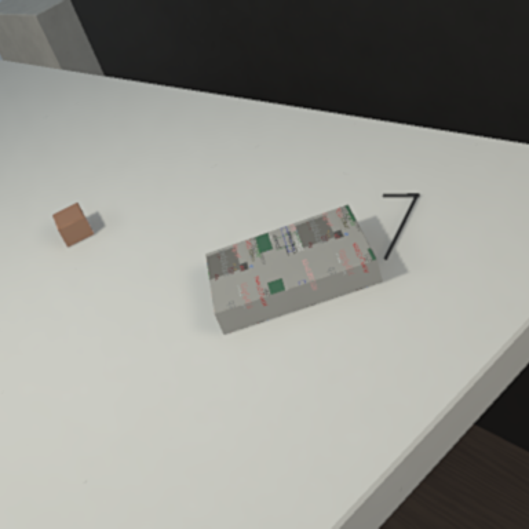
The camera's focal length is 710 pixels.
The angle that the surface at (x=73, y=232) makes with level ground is 89 deg.
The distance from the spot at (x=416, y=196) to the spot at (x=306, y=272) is 4.7 in.
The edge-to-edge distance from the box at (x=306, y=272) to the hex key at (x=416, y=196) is 0.3 in.
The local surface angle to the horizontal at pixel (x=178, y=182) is 0 deg.
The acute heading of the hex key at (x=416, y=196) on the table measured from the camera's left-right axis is 64 deg.
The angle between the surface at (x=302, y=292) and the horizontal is 89 deg.
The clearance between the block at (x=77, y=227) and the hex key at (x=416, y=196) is 10.5 in.
